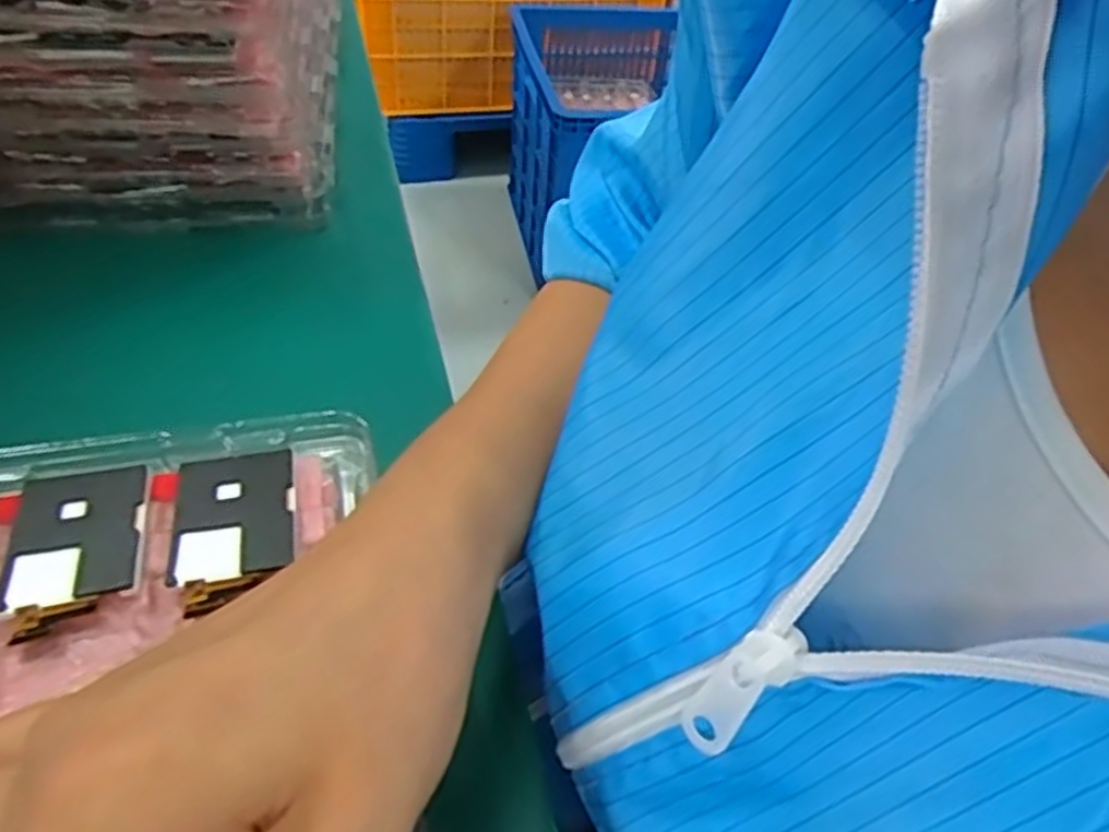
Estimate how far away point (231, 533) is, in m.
0.252
